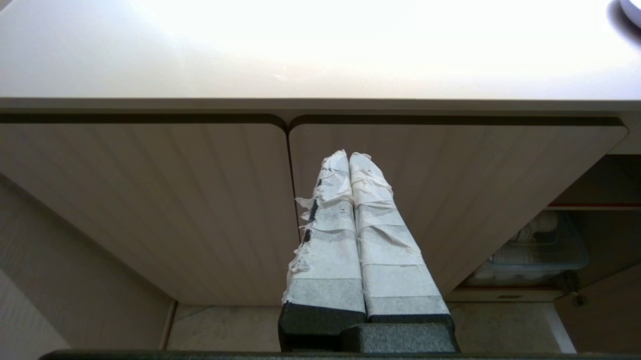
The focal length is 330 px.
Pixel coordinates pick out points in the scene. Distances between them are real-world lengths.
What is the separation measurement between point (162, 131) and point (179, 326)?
0.916m

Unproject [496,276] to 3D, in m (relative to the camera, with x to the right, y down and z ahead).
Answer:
(0.534, 0.280, 0.977)

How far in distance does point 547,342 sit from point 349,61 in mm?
1166

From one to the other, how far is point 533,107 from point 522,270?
740 mm

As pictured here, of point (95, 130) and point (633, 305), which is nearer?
point (95, 130)

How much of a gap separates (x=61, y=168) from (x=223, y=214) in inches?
9.38

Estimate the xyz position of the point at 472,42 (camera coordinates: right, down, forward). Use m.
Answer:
(0.197, -0.184, 0.416)

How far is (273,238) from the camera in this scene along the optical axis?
2.098 feet

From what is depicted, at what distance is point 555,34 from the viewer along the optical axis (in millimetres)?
431

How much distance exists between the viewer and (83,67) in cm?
37.9

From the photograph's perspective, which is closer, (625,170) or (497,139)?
(497,139)

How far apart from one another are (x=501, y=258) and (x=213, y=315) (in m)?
0.929

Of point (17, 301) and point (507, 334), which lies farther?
point (507, 334)

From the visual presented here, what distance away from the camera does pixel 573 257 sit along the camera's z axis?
2.980 ft

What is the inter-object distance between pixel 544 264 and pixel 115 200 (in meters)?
1.062

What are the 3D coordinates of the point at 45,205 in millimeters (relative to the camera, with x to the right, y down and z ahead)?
(-505, 39, 592)

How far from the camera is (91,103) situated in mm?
356

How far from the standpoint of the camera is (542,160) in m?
0.429

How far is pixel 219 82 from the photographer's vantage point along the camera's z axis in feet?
1.195

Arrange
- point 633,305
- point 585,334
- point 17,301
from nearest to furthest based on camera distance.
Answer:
point 17,301, point 633,305, point 585,334

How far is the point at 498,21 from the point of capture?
448 mm

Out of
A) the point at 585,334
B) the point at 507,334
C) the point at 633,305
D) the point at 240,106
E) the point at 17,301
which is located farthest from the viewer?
the point at 507,334

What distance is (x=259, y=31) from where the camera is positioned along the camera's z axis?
422mm
